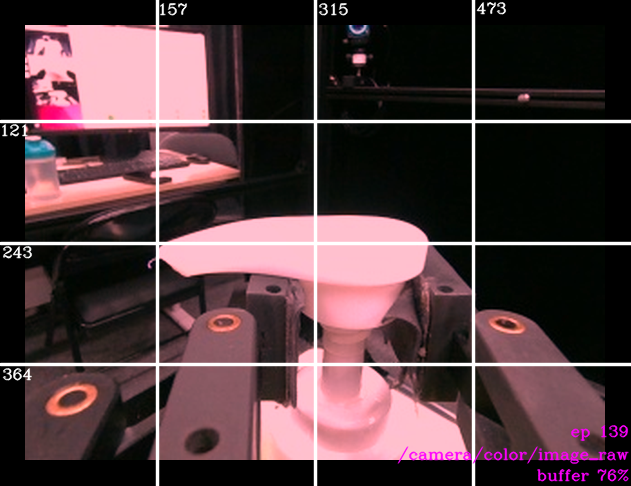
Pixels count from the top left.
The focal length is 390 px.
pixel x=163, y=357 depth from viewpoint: 155.4 centimeters
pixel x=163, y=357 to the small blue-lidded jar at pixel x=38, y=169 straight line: 87.8 centimeters
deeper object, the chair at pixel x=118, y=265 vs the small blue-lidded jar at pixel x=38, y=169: the chair
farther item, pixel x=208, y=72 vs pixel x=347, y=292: pixel x=208, y=72
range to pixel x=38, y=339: 161.5 centimeters
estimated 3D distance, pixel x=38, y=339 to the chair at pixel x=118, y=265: 69.6 centimeters
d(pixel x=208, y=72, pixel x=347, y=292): 164.3 centimeters
